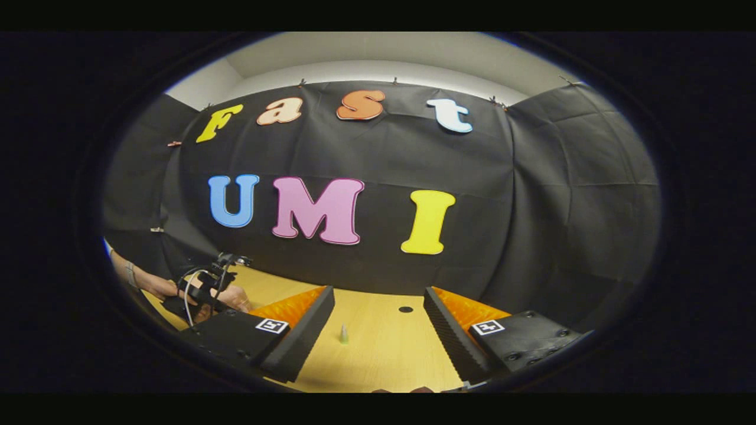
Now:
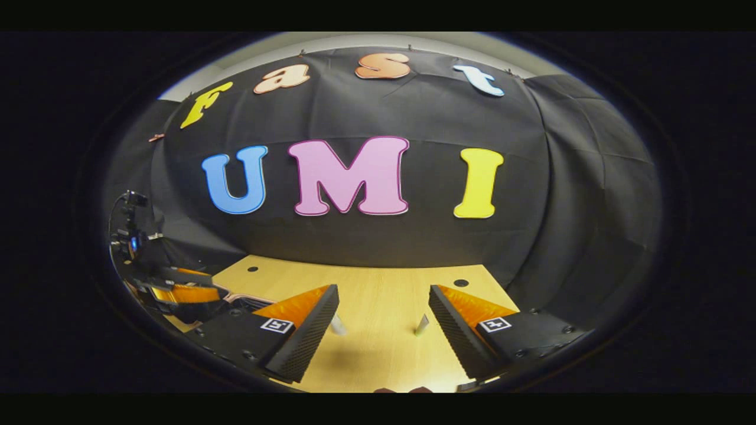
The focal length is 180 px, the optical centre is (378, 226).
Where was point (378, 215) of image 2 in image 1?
[335, 244]
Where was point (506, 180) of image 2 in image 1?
[457, 220]
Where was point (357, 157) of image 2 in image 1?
[322, 195]
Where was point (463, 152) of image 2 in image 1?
[413, 194]
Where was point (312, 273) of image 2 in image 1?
[281, 286]
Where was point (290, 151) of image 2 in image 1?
[275, 183]
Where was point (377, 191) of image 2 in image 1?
[335, 224]
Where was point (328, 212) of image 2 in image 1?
[296, 236]
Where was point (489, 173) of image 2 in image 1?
[438, 214]
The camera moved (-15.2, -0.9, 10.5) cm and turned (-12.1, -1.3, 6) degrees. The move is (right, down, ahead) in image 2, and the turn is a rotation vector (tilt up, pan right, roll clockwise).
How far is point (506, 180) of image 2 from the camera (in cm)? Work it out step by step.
In image 1: (457, 220)
Lens distortion: too large to triangulate
Depth ~ 49.6 cm
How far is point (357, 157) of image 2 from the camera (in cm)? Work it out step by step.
In image 1: (322, 195)
Lens distortion: too large to triangulate
Depth ~ 49.8 cm
